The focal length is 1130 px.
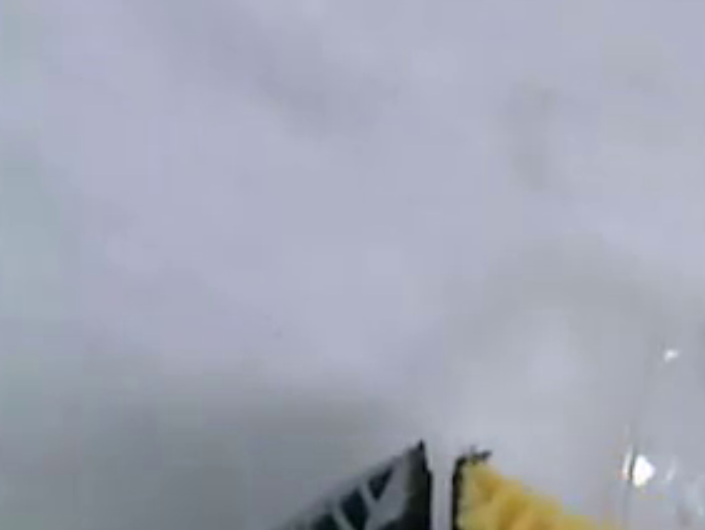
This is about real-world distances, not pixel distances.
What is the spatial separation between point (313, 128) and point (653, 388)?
0.167 feet

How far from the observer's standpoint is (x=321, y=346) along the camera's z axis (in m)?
0.136

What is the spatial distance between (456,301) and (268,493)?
0.035m

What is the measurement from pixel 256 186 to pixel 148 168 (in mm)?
12

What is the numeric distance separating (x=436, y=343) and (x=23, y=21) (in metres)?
0.056

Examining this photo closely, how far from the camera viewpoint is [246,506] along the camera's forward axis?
0.145 meters

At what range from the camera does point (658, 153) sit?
0.123 m

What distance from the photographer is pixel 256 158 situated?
0.421ft

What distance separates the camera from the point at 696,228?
126mm

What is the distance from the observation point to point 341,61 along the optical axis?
0.123m

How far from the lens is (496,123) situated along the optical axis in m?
0.124

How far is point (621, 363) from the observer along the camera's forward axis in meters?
0.133

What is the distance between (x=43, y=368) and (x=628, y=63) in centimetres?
7.7

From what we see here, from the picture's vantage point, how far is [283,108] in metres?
0.126

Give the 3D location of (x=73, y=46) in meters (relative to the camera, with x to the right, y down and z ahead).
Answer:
(-0.029, -0.023, 0.126)

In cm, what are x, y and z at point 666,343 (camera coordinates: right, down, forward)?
(3.7, 0.9, 13.1)

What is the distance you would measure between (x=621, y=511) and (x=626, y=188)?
0.143ft

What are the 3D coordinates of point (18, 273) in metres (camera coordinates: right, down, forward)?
(-0.037, 0.001, 0.136)
